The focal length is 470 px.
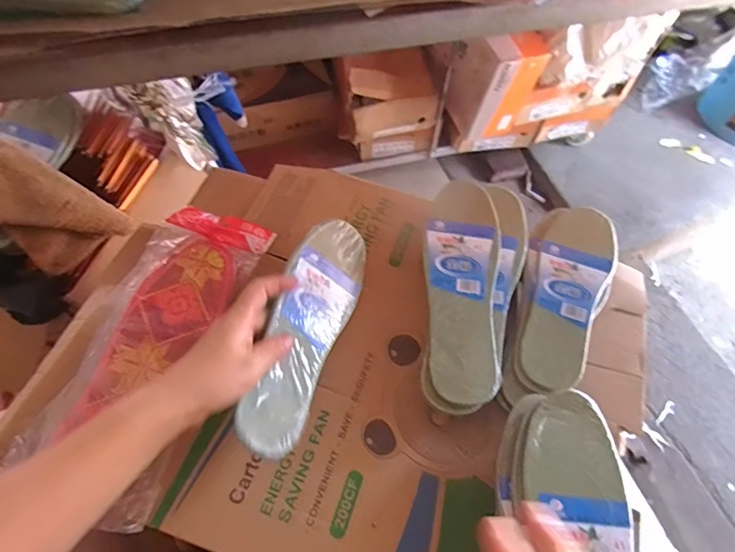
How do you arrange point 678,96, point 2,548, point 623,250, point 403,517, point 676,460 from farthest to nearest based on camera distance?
1. point 678,96
2. point 623,250
3. point 676,460
4. point 403,517
5. point 2,548

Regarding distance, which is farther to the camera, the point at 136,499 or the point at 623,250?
the point at 623,250

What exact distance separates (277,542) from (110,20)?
1.284 feet

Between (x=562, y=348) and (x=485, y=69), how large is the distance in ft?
2.02

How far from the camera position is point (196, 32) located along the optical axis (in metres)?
0.30

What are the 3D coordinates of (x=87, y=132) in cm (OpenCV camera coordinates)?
(-42.3, -21.6, 70.9)

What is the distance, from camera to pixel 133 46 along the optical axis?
30.0 centimetres

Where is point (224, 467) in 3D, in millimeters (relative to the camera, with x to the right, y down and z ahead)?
(-124, 165, 405)

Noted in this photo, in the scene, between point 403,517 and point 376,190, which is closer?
point 403,517

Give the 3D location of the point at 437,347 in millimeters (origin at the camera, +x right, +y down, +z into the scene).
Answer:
(65, 66, 436)

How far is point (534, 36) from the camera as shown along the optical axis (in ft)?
2.88

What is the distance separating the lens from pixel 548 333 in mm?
452

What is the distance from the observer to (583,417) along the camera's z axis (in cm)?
38.3

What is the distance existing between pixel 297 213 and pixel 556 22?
1.064 feet

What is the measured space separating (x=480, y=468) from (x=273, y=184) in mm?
387

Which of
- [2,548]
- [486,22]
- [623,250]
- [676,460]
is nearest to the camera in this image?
[2,548]

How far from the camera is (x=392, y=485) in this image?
1.343ft

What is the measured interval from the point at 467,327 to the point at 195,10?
0.33 meters

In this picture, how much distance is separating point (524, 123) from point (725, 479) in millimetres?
845

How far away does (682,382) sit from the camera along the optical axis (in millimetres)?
1050

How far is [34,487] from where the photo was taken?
0.28 m

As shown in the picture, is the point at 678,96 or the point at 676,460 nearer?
the point at 676,460

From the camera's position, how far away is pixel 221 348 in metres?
0.35
